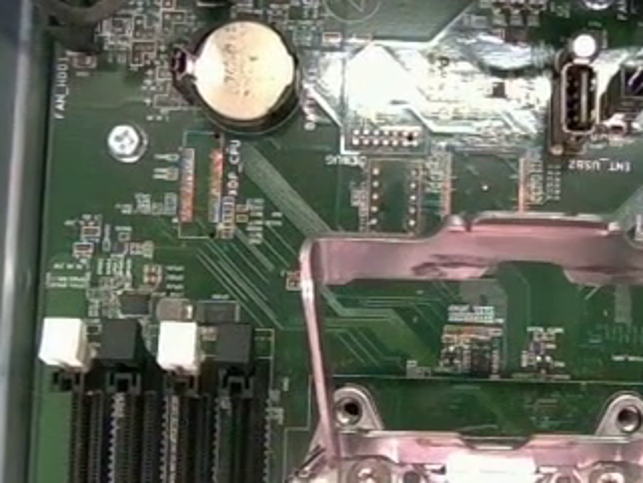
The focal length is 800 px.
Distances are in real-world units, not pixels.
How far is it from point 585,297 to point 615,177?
0.026 m

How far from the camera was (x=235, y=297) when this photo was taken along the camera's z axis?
16.3 centimetres

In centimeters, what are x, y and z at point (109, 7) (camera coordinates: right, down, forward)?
(-3.9, -4.3, 15.8)

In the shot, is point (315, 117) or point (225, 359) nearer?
point (225, 359)

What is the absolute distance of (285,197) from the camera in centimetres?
16.5

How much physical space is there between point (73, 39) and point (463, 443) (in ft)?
0.363

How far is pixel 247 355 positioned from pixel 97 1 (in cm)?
8.1

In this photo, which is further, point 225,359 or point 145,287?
point 145,287

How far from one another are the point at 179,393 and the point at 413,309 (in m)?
0.048

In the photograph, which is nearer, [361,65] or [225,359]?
[225,359]

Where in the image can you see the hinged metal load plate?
[529, 245]

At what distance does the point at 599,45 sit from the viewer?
160 millimetres

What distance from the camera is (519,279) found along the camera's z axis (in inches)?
6.18

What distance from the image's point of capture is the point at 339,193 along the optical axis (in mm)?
163

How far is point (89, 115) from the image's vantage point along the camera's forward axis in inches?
6.73

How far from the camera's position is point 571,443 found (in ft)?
0.480

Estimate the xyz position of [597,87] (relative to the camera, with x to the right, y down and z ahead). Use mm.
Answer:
(57, -32, 160)

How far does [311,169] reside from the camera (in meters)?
0.165
